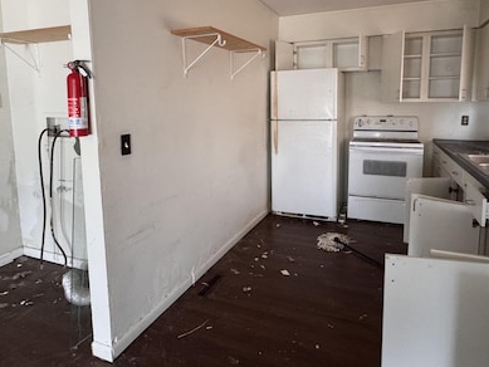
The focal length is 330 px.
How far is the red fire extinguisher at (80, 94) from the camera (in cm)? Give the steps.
Edge pixels: (77, 60), (79, 137)
Actual size ≈ 33.6 cm
Size in the image = sqrt((79 - 77)^2 + (137 - 60)^2) = 77 px
Distance = focal length * actual size / size in the image = 330 * 33.6 / 77 = 144.0 cm
